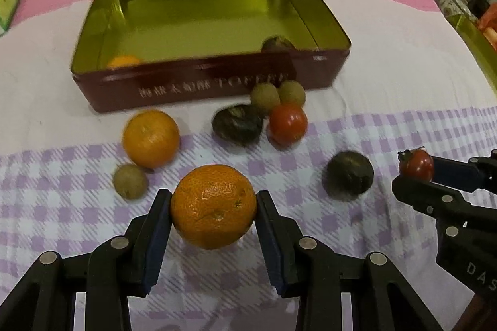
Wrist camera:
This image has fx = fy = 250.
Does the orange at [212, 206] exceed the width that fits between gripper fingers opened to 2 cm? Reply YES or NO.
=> YES.
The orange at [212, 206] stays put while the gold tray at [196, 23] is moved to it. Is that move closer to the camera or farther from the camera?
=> Closer.
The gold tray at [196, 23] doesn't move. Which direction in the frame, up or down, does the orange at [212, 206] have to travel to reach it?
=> Up.
